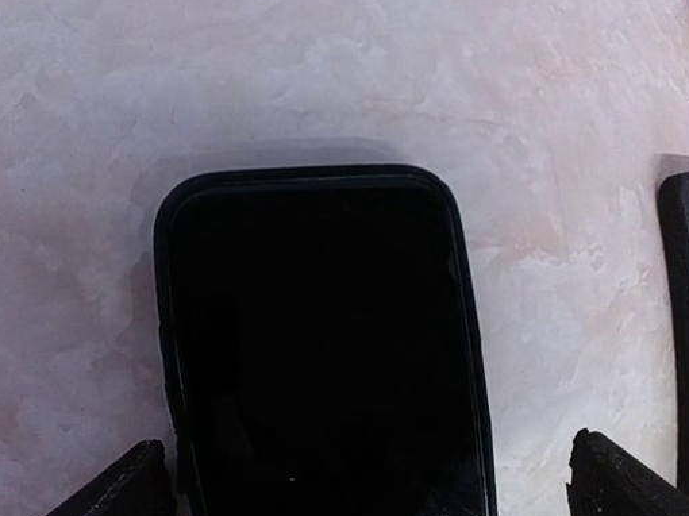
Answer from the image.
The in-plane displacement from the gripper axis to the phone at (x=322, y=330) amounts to 1.0 centimetres to the left and 2.2 centimetres up.
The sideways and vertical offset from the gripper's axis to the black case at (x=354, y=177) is 0.3 centimetres to the left and 4.9 centimetres up.
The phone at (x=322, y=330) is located 3.2 centimetres from the end effector's fingertips.
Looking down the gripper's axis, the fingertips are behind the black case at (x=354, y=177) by 4.4 centimetres.
